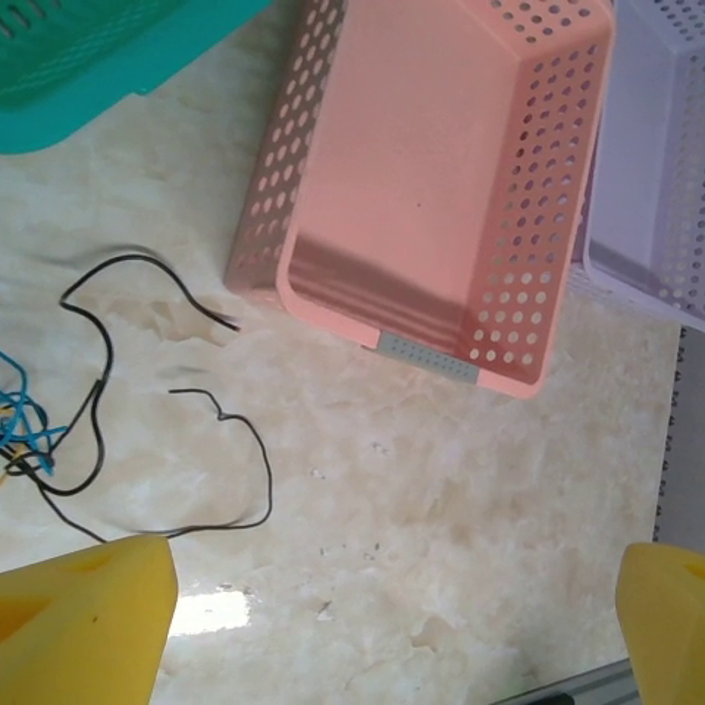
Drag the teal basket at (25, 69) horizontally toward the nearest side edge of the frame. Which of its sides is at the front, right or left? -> left
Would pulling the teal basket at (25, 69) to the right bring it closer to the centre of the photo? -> yes
